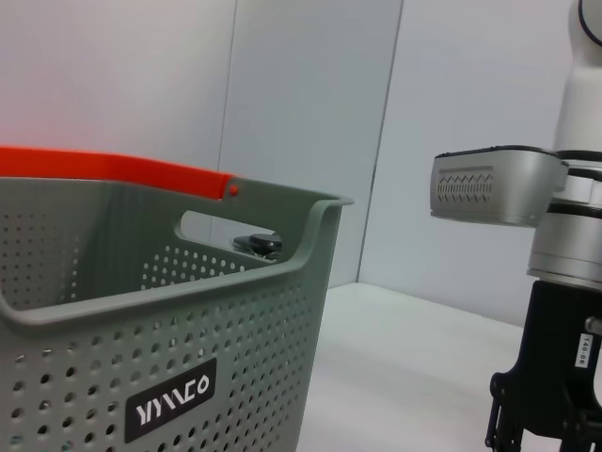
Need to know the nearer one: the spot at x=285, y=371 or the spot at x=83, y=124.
The spot at x=285, y=371.

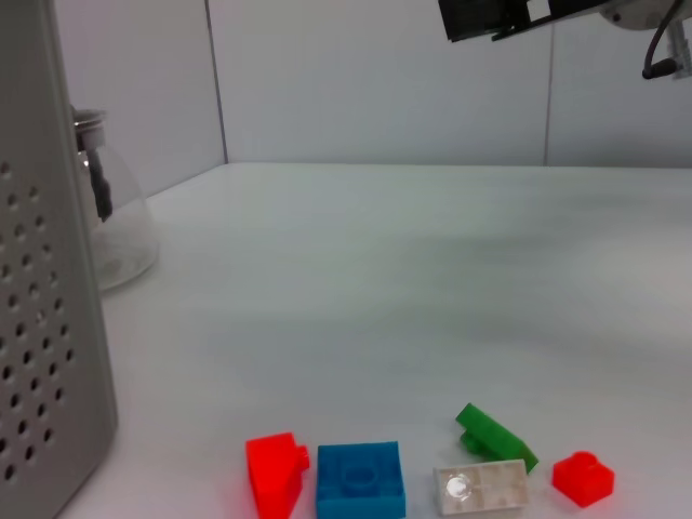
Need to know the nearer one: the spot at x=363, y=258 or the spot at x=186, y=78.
The spot at x=363, y=258.

